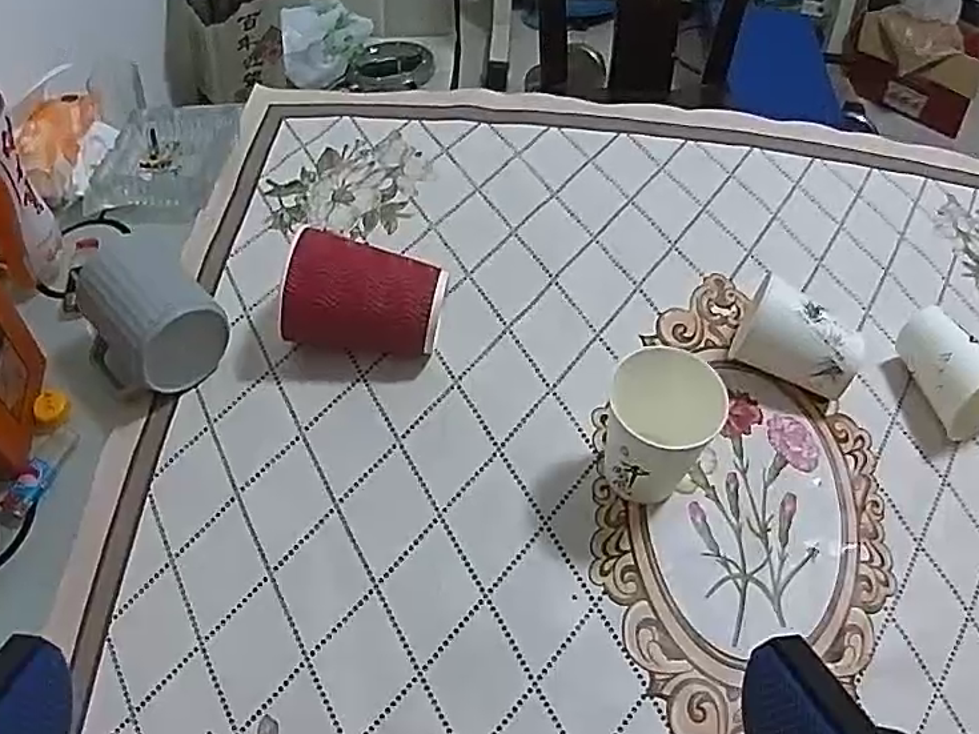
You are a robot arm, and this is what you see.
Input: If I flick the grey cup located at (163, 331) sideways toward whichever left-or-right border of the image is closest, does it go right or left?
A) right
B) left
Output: B
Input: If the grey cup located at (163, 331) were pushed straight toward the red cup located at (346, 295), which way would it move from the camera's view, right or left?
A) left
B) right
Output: B
